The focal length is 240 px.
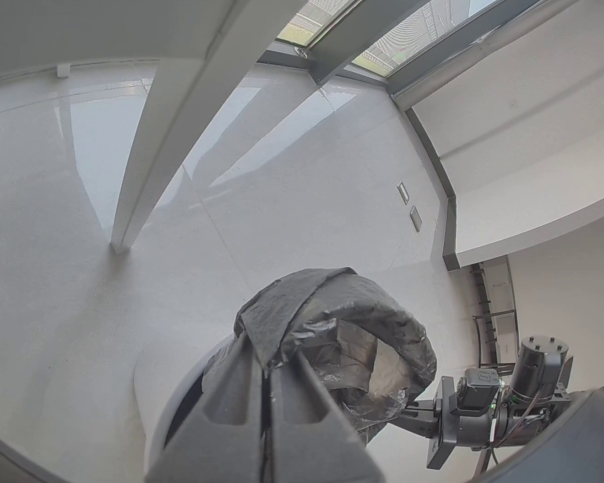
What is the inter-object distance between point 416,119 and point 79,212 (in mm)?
2763

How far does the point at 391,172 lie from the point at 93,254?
1.336m

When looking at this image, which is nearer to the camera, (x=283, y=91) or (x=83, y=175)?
(x=83, y=175)

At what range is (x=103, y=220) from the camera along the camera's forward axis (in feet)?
0.933

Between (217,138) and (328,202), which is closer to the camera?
(217,138)

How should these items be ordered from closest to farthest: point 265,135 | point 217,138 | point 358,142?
point 217,138
point 265,135
point 358,142

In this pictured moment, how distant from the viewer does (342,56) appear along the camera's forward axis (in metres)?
0.809

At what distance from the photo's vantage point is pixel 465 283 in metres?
2.109

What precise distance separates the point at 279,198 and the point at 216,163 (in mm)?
179

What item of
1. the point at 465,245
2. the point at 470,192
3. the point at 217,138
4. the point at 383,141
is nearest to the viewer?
the point at 217,138

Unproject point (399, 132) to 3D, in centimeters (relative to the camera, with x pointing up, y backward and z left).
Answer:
(82.6, -172.7, -80.3)

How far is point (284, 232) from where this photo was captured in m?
0.564

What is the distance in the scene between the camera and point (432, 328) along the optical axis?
115.3 centimetres

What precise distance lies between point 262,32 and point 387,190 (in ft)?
3.807

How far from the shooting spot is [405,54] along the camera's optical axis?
1.581 meters

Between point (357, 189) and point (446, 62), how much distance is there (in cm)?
186.2

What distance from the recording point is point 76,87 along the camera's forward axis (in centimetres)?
25.6

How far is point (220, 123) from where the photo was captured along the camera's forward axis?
499 mm

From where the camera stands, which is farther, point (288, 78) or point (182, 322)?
point (288, 78)

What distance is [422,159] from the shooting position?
2.045 m

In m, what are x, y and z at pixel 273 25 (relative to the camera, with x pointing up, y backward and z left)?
(0.072, -0.059, 0.006)

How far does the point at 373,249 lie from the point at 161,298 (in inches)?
27.86

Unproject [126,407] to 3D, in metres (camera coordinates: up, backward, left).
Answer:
(-0.256, -0.253, 0.239)
